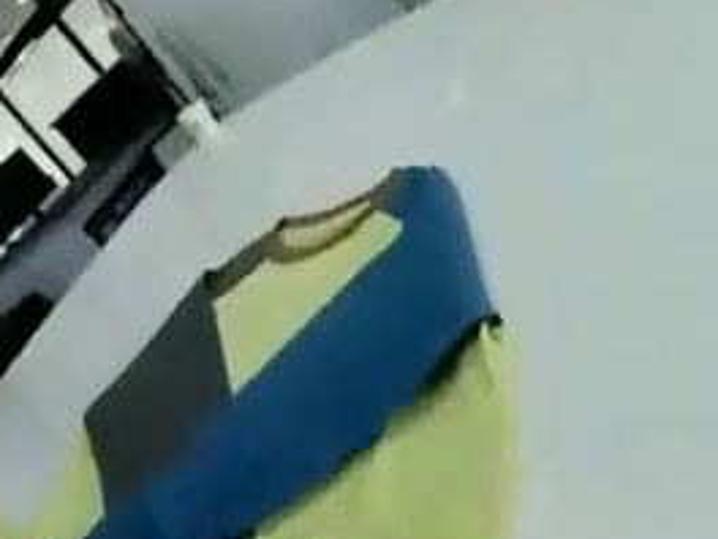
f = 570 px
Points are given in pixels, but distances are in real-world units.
[request] What's the straight distance from the spot at pixel (x=72, y=93) over to the spot at pixel (x=278, y=126)?
[reply] 384.5 centimeters.
[request] The spot at pixel (x=63, y=404) is less than 94 centimeters from camera, true? Reply YES or NO.
[reply] YES.
[request] is the spot at pixel (x=490, y=72) further away than 30 centimeters from cam
Reply YES or NO.
[reply] YES.
[request] Which has the lower depth value, the spot at pixel (x=278, y=126) or the spot at pixel (x=121, y=464)?
[reply] The spot at pixel (x=121, y=464).
[request] Please report the distance between the lens and the spot at pixel (x=72, y=93).
[reply] 394.9 centimeters.
[request] Tell me how far into the scene the spot at pixel (x=681, y=208) sits, measured from the camera.
[reply] 26.5 centimeters.
